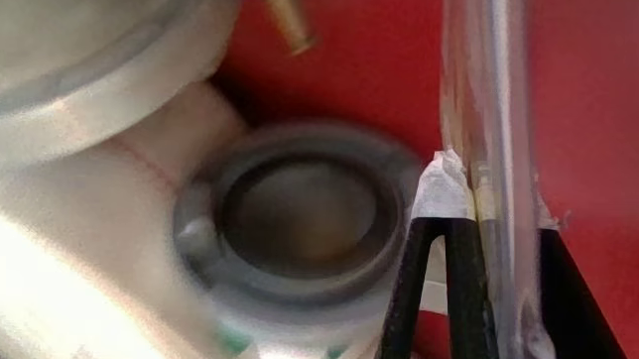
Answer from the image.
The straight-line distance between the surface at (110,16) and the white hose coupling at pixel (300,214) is 10.8 cm.
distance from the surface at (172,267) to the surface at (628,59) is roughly 18.5 cm
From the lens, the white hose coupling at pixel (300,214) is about 25.8 cm away.
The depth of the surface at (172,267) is 26.4 cm.
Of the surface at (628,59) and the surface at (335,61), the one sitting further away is the surface at (335,61).
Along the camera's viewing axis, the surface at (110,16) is 17.6 cm out.
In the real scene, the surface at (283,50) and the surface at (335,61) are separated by 2.4 cm, point to point.
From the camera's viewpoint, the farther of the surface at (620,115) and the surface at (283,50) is the surface at (283,50).
